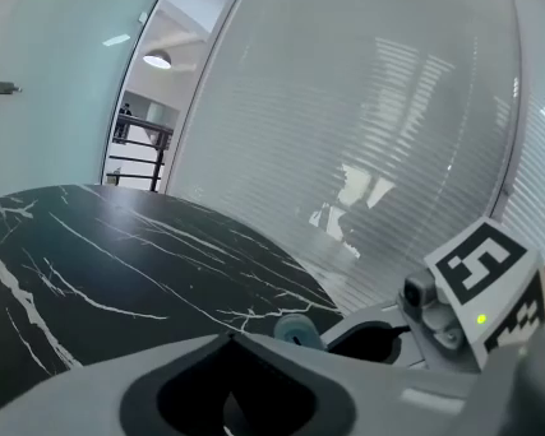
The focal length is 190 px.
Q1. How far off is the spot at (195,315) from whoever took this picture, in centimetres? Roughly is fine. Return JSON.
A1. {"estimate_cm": 22}

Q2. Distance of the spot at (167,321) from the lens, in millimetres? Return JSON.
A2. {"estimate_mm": 188}

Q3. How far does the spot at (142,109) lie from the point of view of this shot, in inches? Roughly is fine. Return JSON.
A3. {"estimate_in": 89}

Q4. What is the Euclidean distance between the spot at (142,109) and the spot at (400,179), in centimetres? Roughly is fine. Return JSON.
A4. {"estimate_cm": 319}

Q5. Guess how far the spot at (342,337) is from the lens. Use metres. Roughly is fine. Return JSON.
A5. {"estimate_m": 0.16}

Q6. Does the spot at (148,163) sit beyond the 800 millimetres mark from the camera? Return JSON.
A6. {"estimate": true}

